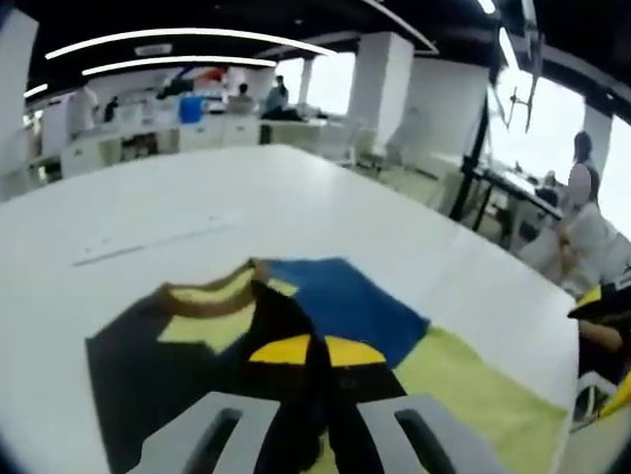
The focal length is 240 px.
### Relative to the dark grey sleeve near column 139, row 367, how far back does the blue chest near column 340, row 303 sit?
about 10.9 cm

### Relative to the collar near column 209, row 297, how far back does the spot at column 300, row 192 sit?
about 31.1 cm

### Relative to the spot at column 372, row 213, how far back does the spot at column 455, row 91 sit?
about 287.8 cm

